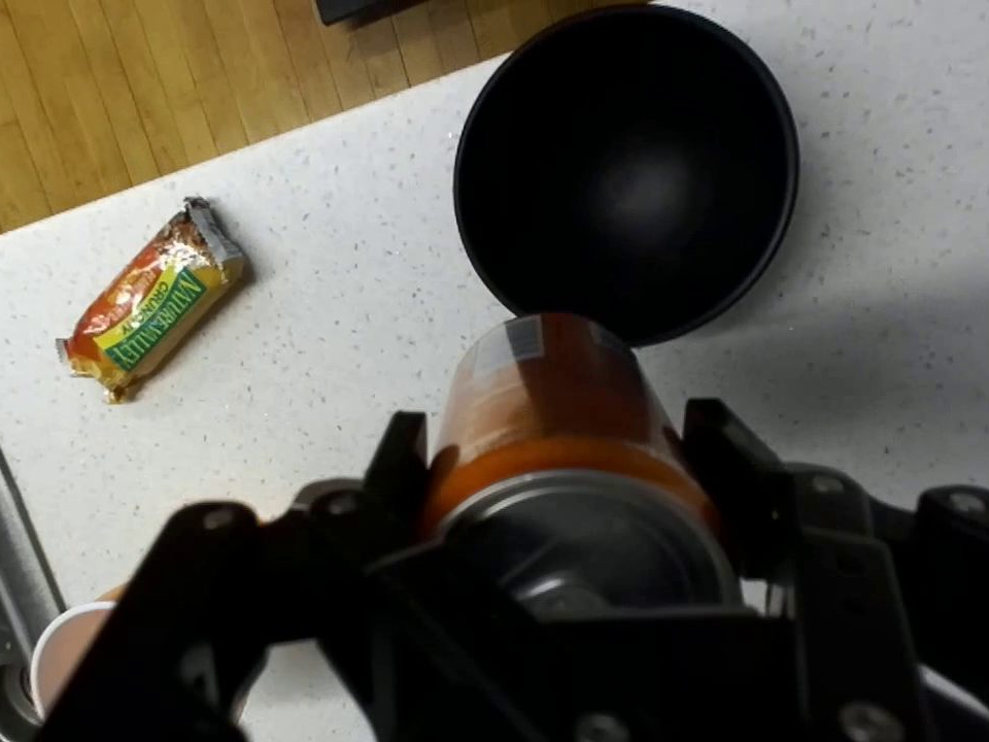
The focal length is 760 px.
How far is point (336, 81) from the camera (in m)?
1.281
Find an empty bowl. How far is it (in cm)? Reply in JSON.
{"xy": [623, 176], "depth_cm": 33.2}
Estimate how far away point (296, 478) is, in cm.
39.9
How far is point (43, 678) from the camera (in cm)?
31.0
